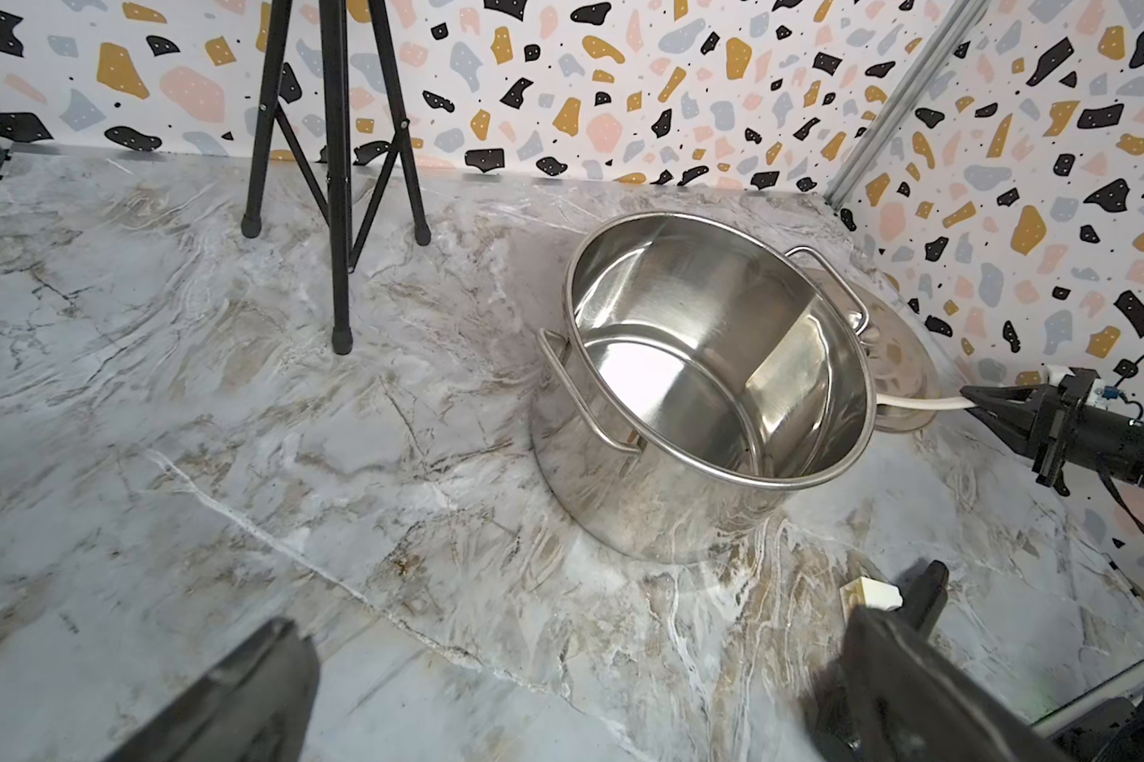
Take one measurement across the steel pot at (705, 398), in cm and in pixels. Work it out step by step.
Actual span ~ 28.3 cm
Edge pixels: (688, 561), (721, 224)
Span in the image = sqrt((721 - 688)**2 + (561 - 224)**2) = 339 px
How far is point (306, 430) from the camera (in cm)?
45.9
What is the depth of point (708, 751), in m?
0.402
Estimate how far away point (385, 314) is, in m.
0.555
